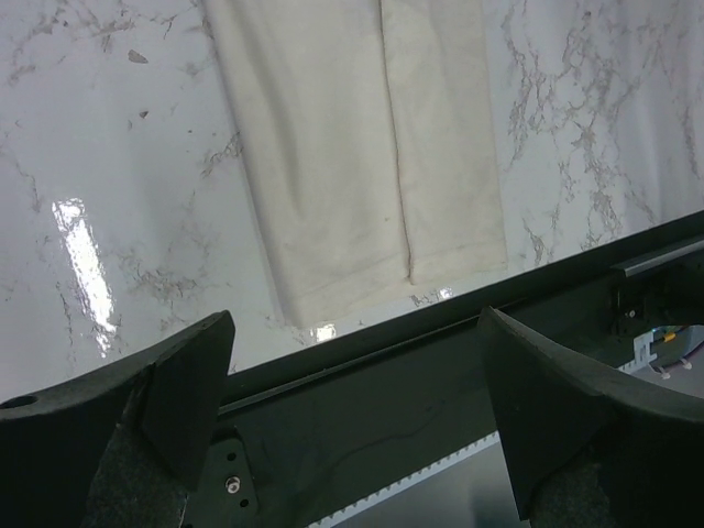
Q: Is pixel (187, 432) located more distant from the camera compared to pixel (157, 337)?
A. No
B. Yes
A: A. No
